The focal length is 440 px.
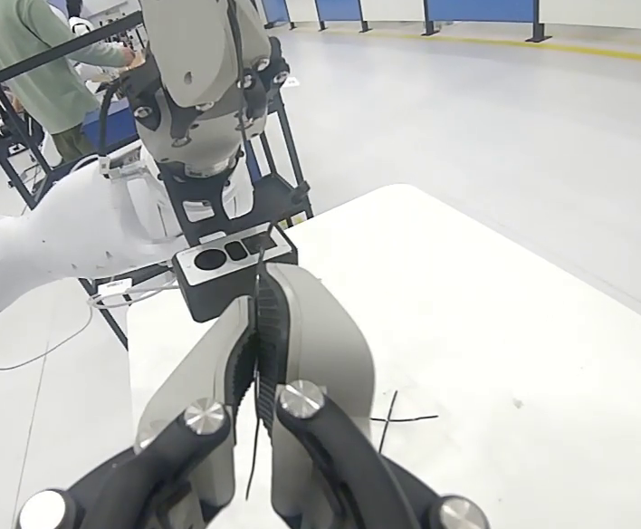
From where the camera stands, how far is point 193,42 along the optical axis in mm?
170

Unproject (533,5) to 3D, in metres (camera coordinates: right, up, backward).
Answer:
(1.550, 1.857, -3.450)

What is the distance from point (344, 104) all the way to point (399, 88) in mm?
418

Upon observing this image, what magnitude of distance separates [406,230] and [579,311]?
0.29 m

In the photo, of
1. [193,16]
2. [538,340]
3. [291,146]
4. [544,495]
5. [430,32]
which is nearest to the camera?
[193,16]

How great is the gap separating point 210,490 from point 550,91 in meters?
3.22

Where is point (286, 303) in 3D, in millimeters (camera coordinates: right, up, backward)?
(-6, -10, -107)

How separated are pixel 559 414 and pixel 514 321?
132 millimetres

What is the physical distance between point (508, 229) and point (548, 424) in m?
1.54

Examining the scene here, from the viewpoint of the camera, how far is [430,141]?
8.759ft

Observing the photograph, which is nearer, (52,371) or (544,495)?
(544,495)

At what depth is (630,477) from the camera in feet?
1.25

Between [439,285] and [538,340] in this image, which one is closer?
[538,340]

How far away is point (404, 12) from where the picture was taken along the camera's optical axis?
455.1 centimetres

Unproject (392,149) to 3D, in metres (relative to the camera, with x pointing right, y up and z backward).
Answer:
(0.457, 0.669, -2.716)

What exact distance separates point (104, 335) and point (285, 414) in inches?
86.80

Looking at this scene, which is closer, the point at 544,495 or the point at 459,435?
the point at 544,495

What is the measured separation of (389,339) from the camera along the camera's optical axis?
57.2cm

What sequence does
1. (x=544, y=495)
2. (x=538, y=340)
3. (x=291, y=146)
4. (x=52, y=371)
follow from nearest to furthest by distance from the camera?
(x=544, y=495) < (x=538, y=340) < (x=291, y=146) < (x=52, y=371)

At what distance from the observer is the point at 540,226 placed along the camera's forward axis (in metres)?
1.82

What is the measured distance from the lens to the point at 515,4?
3582 mm

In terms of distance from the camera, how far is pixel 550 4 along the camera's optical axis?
335.0 cm

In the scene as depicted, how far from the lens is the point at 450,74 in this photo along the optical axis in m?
3.53
